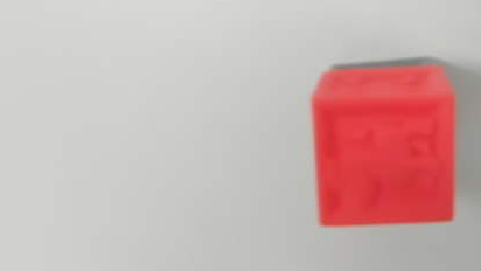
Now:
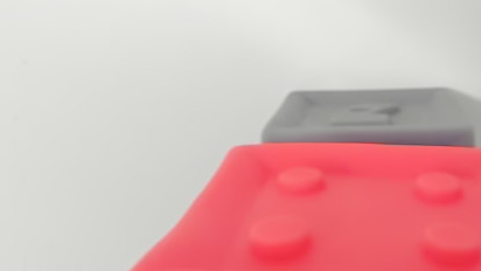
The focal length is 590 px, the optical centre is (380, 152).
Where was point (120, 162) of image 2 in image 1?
[227, 117]
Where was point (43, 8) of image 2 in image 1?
[178, 23]
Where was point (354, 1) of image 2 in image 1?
[367, 6]
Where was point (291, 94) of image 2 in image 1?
[331, 66]
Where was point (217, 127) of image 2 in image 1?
[286, 90]
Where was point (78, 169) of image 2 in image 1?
[201, 123]
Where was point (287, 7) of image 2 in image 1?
[326, 12]
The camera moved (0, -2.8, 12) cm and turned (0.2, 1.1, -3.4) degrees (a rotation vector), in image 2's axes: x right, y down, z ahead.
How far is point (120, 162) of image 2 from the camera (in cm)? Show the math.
Same point in image 1: (227, 117)
Lens distortion: small
Corrected for the turn = (227, 117) rotated by (-0.2, -1.1, 3.4) degrees = (217, 109)
Disparity in x = 217 - 120 = 97 px
Pixels from centre = 217 - 380 = -163 px
Depth = (focal length * move right - pixels from centre * move ahead) / disparity = (590 * 0 - (-163) * 12) / 97 = (0 - (-1956)) / 97 = 1956 / 97 = 20.2 cm
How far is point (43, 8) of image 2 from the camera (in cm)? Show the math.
Same point in image 1: (178, 23)
Lens distortion: small
Corrected for the turn = (178, 23) rotated by (-0.2, -1.1, 3.4) degrees = (173, 12)
Disparity in x = 173 - 43 = 130 px
Pixels from centre = 173 - 380 = -207 px
Depth = (focal length * move right - pixels from centre * move ahead) / disparity = (590 * 0 - (-207) * 12) / 130 = (0 - (-2484)) / 130 = 2484 / 130 = 19.1 cm
